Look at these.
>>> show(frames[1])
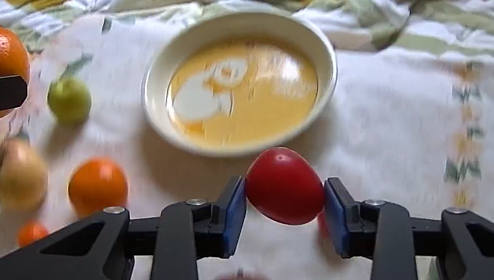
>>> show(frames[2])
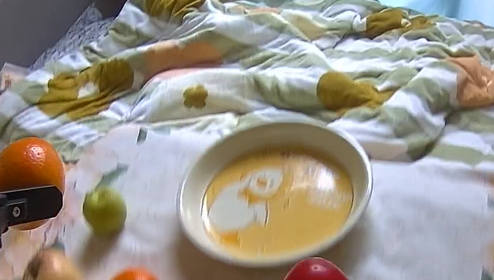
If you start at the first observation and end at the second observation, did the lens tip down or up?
up
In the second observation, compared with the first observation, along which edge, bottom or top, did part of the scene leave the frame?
bottom
